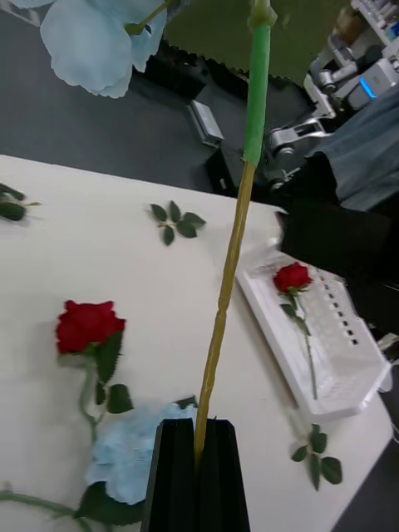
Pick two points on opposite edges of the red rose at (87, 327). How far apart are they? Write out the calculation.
Physical span: about 8.0 cm
Edge pixels: (56, 327), (124, 327)
Span in the image = 124 - 56 = 68 px
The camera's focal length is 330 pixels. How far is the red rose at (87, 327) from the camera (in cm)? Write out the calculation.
Distance from the camera = focal length * physical span / span in the image = 330 * 8.0 / 68 = 38.8 cm
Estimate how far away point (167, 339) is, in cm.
53.2
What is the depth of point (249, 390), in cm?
59.9
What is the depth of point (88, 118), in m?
1.86
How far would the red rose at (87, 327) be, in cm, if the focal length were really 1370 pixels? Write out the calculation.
Distance from the camera = focal length * physical span / span in the image = 1370 * 8.0 / 68 = 161.2 cm
